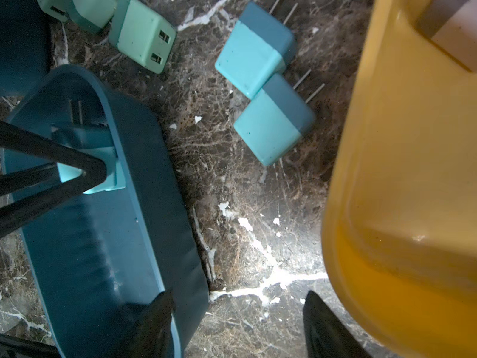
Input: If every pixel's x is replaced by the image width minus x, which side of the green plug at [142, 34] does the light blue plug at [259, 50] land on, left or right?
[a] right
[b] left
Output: [b]
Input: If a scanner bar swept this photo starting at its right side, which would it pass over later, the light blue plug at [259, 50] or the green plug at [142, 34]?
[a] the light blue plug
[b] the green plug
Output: [b]
